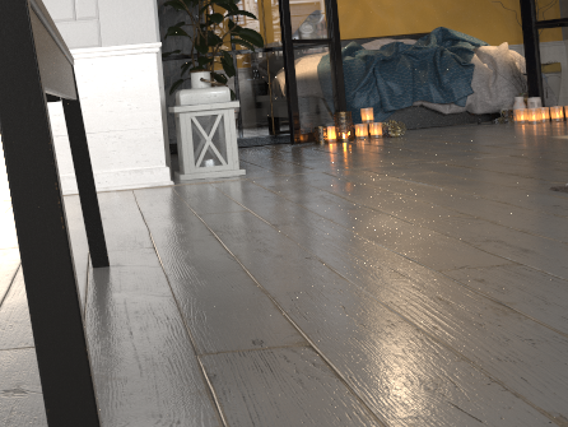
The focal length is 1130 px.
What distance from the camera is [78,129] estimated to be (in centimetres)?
235

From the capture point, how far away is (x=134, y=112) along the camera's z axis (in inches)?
182

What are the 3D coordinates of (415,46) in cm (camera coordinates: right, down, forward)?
(99, -126, 854)

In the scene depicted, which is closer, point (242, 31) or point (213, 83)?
point (213, 83)

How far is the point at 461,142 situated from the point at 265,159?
1.04 m

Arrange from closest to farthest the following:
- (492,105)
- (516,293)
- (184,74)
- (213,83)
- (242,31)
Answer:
(516,293) → (213,83) → (242,31) → (184,74) → (492,105)

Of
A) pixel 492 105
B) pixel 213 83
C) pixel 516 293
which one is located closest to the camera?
pixel 516 293

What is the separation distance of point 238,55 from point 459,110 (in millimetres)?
1701

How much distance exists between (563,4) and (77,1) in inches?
162

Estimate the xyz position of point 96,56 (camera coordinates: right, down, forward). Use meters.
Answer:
(-0.77, -0.64, 4.57)

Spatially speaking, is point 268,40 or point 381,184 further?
point 268,40

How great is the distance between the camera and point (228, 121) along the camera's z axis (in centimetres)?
491

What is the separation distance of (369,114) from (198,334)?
5655 millimetres

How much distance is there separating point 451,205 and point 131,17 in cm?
197

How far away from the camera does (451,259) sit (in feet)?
7.30

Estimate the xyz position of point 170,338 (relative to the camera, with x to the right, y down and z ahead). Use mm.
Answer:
(-167, 181, 1670)

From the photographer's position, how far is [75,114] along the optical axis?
7.69ft

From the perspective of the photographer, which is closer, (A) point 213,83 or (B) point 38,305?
(B) point 38,305

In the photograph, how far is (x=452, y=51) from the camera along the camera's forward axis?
8.48 metres

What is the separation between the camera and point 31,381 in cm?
146

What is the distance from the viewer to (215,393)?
1.35 metres

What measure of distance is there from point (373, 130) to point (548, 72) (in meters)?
1.35

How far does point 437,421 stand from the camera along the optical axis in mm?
1192
